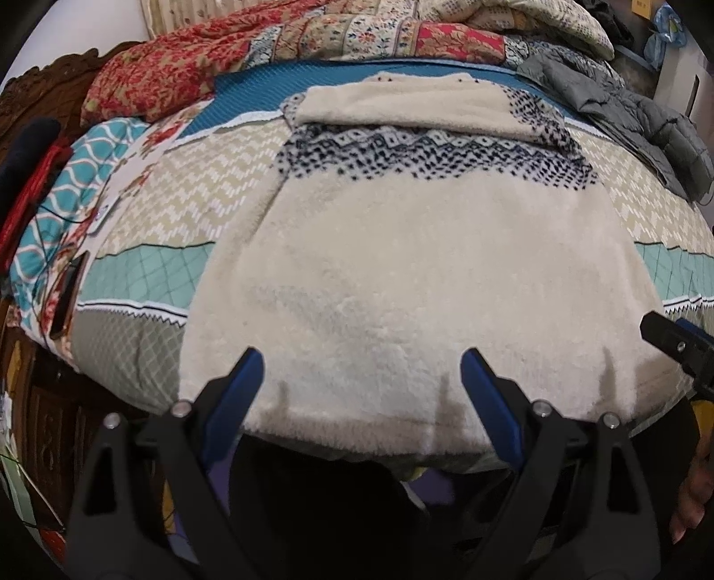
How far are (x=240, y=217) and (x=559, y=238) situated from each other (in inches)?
11.57

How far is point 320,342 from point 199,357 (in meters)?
0.090

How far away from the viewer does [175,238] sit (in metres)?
0.269

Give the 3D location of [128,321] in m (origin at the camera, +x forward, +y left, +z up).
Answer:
(0.202, 0.234, -0.038)

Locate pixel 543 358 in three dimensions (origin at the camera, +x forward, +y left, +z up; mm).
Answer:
(142, -115, -47)

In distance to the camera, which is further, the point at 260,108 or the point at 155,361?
the point at 260,108

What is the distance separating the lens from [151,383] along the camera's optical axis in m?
0.185

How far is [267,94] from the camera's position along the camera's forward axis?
48.0 cm

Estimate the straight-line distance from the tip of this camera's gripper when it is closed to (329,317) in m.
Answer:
0.048

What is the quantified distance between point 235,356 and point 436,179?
0.232 m

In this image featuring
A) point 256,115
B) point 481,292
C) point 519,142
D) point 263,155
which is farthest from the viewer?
point 256,115

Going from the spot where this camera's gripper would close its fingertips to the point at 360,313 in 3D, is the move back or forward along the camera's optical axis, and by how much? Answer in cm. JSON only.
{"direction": "forward", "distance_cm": 3.9}

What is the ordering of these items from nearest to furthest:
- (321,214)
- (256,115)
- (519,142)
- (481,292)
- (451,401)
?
(451,401), (481,292), (321,214), (519,142), (256,115)

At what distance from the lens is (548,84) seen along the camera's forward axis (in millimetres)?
400

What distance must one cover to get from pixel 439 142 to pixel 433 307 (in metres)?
0.220

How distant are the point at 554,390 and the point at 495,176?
20.5 cm

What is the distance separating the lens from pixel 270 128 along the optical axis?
0.378 metres

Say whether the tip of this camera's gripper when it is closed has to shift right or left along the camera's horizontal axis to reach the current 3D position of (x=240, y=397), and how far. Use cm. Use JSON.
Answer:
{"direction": "left", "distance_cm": 4.3}

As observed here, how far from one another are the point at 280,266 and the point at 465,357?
15.0 cm

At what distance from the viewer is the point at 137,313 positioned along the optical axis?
20.8 cm

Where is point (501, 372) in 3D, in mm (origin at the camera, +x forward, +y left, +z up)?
(141, -83, -52)

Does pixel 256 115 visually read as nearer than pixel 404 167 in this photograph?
No

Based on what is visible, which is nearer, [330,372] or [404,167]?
[330,372]

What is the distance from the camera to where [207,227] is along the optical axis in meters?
0.269

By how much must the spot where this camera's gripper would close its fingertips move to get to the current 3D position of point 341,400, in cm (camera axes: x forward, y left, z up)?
(1.9, 1.1, -3.3)

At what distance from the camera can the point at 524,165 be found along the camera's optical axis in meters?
0.249

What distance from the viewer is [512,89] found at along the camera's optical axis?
31.5cm
